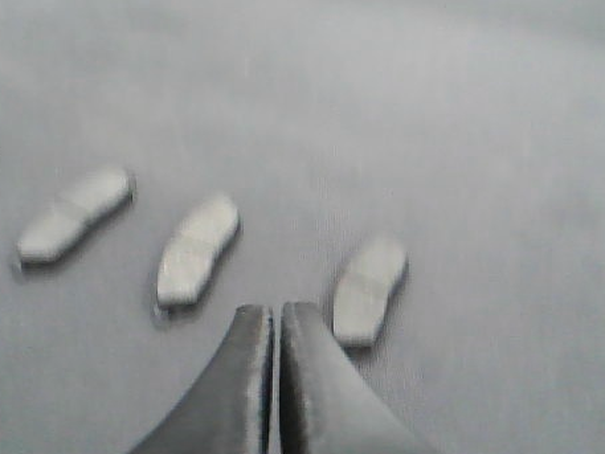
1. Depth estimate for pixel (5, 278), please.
Depth: 42.2 centimetres.
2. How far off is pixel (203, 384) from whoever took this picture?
Estimated at 9.6 centimetres.
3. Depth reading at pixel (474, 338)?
It's 42.4 centimetres away.
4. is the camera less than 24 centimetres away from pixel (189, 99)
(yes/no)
no
